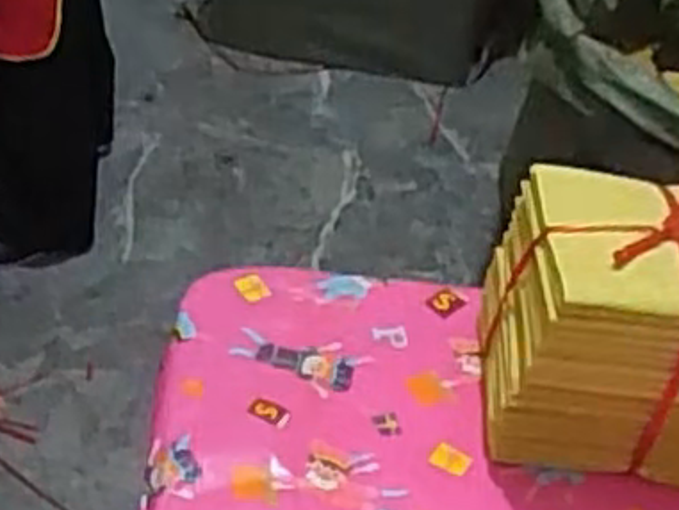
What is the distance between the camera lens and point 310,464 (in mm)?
666

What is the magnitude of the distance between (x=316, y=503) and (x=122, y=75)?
74.02 inches

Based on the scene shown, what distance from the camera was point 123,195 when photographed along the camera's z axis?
78.52 inches

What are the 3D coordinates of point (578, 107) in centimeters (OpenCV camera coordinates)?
(28.9, -18.1, 152.4)

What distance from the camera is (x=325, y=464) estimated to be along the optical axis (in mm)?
667

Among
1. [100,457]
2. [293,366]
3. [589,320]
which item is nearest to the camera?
[589,320]

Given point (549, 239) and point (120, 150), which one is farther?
point (120, 150)

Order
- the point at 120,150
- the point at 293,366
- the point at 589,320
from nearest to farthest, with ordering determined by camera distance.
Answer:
the point at 589,320 → the point at 293,366 → the point at 120,150

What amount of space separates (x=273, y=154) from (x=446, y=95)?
36.8cm

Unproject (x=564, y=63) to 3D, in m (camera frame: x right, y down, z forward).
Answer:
(0.268, -0.233, 1.500)

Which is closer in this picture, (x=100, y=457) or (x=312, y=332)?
(x=312, y=332)

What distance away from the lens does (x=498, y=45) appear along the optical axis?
2.224 m

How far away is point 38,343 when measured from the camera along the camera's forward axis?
1.681 m

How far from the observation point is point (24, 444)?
61.93 inches

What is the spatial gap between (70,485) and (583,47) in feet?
2.810

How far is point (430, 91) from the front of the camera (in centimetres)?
222.3

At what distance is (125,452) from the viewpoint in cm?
158.1

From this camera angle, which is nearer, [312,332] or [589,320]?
[589,320]

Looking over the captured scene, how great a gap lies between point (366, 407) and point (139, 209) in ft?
4.418

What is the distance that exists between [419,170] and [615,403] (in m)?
1.443

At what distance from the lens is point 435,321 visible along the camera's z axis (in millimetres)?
766

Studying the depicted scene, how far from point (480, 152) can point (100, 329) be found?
0.774 meters

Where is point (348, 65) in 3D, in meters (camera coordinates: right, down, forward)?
(0.013, -0.357, 2.258)
